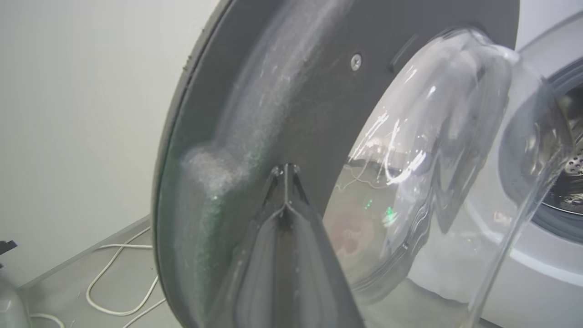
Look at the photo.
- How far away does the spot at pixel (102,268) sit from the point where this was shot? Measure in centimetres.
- 70.0 centimetres
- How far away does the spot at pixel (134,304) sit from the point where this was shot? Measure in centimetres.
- 60.0 centimetres
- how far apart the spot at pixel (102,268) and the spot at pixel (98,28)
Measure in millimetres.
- 705 millimetres
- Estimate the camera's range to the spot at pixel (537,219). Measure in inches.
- 15.4 inches
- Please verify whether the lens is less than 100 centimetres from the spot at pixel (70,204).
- Yep
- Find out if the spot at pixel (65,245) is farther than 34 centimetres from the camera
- Yep
